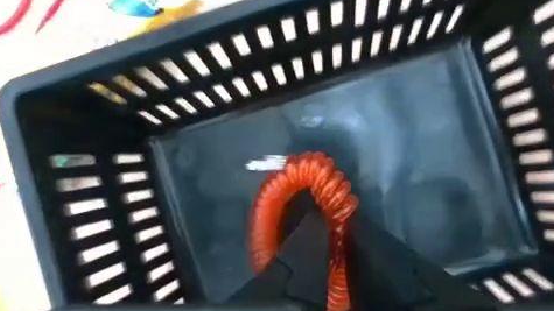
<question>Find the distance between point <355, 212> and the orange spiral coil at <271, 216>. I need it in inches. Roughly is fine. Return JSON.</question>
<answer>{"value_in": 1}</answer>
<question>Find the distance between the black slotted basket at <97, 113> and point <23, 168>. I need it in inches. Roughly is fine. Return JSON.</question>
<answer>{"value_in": 1}</answer>
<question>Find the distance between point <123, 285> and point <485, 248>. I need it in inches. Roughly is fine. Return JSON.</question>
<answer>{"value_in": 5}</answer>
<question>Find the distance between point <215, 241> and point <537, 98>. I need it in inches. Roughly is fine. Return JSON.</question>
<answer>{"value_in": 5}</answer>
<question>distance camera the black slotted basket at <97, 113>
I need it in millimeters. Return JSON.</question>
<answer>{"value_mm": 117}</answer>
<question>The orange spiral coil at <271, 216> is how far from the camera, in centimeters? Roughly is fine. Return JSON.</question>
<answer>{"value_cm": 12}</answer>
